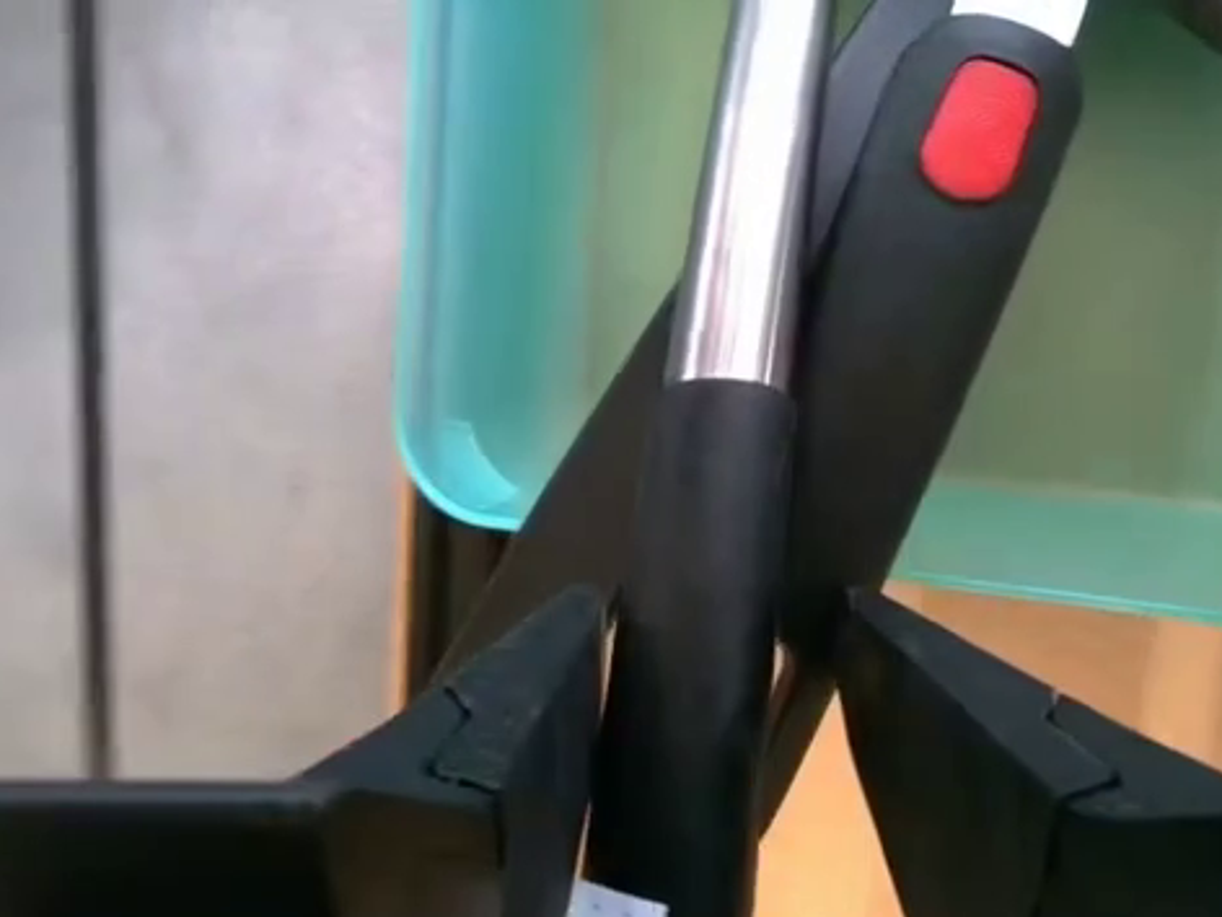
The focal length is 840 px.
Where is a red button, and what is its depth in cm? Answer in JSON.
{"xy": [974, 128], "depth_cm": 10.2}
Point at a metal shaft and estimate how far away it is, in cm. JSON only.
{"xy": [749, 221], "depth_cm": 9.6}
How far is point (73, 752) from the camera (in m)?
1.51
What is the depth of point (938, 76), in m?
0.10
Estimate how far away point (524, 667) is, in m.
0.08
